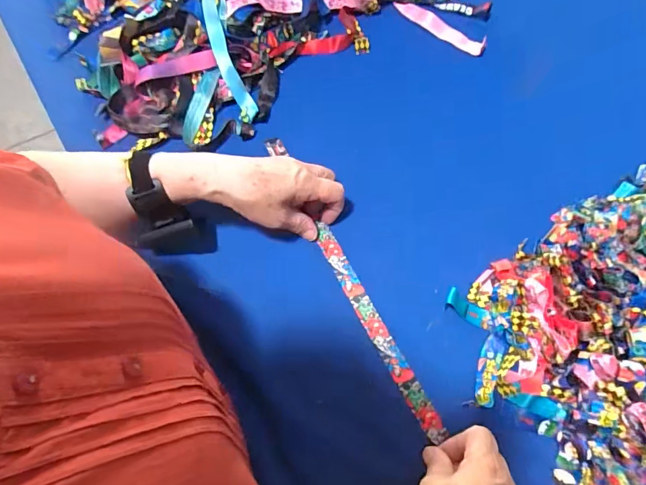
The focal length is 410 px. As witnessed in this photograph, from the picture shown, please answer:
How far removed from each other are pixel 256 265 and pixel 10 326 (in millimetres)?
285

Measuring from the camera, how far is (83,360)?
0.23 metres

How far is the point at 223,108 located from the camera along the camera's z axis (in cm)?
56.4

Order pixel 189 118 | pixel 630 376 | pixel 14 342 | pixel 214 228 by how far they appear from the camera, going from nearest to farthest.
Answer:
pixel 14 342 < pixel 630 376 < pixel 214 228 < pixel 189 118

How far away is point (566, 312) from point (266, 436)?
333 millimetres

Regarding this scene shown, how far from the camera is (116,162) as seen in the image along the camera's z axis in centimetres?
42.8

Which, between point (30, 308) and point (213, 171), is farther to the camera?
point (213, 171)

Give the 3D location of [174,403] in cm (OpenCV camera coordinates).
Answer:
(-9.1, 9.8, 25.3)

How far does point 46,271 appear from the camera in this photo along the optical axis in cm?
24.0

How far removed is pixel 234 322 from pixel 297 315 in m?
0.07

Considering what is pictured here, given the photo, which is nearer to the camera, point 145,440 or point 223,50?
point 145,440

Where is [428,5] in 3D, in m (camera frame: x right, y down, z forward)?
(0.169, -0.378, 0.661)

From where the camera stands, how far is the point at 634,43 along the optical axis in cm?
71.5

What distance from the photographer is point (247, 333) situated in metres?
0.45

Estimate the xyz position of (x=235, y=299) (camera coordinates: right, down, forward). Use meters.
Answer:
(-0.099, 0.064, 0.470)

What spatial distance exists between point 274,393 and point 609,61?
0.81 metres

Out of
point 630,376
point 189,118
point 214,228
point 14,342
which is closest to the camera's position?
point 14,342

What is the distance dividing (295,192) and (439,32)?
38.6cm

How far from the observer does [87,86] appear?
1.926ft

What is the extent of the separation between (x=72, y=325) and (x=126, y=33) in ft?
1.68

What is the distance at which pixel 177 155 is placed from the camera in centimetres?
42.7

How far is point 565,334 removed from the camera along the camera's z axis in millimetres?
412

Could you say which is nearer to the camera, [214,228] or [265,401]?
[265,401]
